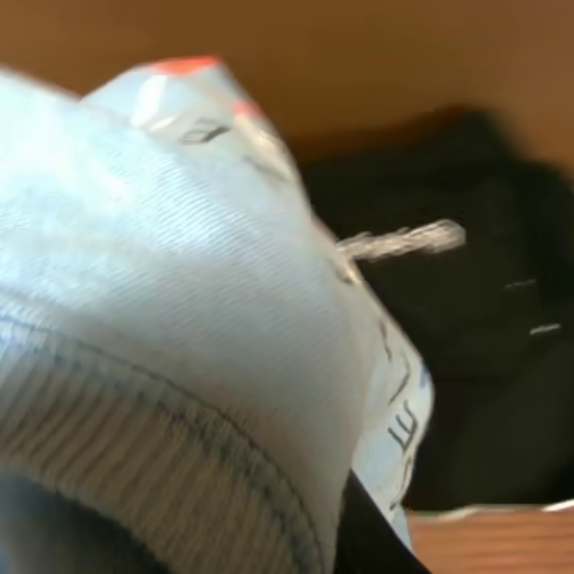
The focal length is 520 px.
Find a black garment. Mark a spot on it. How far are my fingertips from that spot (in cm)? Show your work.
Where the fingertips would meet: pixel (254, 475), depth: about 9.5 cm
Black garment: pixel (483, 335), depth: about 29.8 cm
Forward = object depth - fingertip depth = 29.8 - 9.5 = 20.3 cm
Right of the fingertips: about 13.2 cm
Down from the fingertips: about -0.6 cm
Total distance = sqrt(forward^2 + right^2 + down^2) = sqrt(20.3^2 + 13.2^2 + (-0.6)^2) = 24.2 cm
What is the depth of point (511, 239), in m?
0.32
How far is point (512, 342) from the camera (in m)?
0.30
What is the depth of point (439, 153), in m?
0.35
